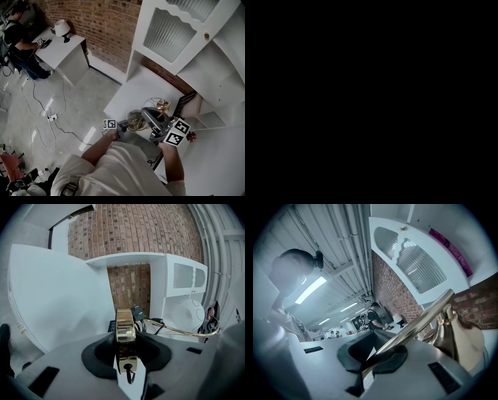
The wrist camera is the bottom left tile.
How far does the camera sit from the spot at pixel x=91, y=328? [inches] Around 13.6 in.
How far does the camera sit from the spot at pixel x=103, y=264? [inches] Around 18.0 in.
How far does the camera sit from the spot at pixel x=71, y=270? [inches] Around 8.4 in.
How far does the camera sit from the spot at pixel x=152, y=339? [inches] Around 2.8 in.
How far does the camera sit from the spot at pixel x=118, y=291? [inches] Around 28.1 in.
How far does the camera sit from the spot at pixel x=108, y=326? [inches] Around 25.8 in.
